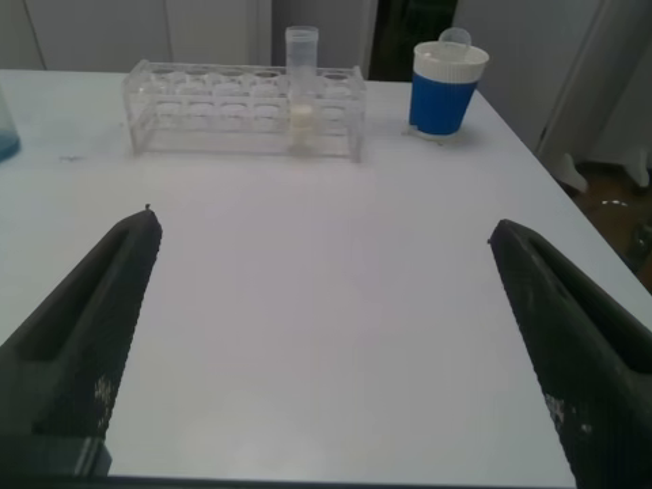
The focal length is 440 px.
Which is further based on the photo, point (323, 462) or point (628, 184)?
point (628, 184)

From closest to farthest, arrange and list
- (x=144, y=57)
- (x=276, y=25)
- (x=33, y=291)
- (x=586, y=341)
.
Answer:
(x=586, y=341) < (x=33, y=291) < (x=276, y=25) < (x=144, y=57)

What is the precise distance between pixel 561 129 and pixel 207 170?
156.5 centimetres

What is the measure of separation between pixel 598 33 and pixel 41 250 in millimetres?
1630

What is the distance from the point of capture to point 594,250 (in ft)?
1.25

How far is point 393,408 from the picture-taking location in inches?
9.88

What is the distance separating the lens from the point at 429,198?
42.0cm

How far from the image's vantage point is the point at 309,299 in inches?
12.20

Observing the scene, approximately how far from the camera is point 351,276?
33.1cm

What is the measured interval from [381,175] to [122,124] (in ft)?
0.99

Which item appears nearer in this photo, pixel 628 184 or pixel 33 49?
pixel 33 49

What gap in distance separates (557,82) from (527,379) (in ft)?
4.89

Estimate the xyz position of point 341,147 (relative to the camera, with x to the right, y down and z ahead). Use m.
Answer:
(0.016, -0.105, 0.481)

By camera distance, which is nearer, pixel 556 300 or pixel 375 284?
pixel 556 300

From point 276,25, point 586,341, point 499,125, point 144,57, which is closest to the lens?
point 586,341

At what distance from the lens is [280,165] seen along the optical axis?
0.45 meters

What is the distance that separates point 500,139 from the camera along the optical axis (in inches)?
20.83

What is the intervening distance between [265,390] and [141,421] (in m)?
0.07

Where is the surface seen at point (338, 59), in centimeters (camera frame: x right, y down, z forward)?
(3.2, -50.2, 120.3)

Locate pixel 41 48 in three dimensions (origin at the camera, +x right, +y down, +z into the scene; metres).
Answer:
(-0.850, -0.587, 1.242)

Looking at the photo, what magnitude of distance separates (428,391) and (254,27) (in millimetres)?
976

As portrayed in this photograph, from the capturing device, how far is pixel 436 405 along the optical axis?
0.838 ft

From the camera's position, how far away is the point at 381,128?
530 millimetres
